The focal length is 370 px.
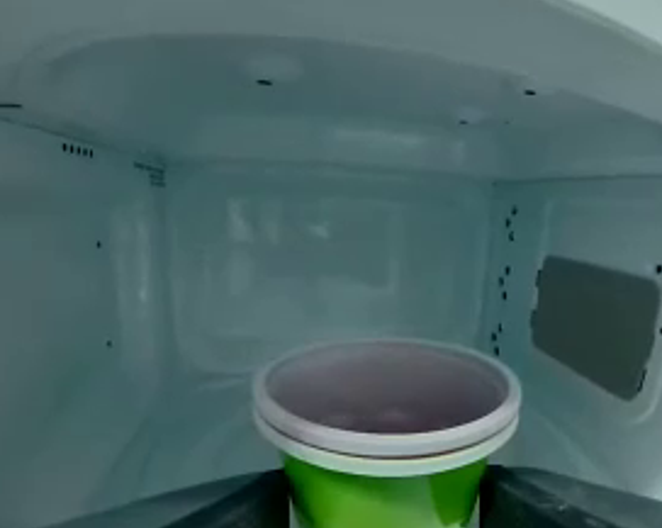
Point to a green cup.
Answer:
[383, 517]

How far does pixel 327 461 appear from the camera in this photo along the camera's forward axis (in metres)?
0.069

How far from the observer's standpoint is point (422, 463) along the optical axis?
2.58 inches

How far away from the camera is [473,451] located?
0.068 m

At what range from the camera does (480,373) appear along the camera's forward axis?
9.5 centimetres

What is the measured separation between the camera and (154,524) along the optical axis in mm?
61

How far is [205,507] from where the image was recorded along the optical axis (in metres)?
0.070
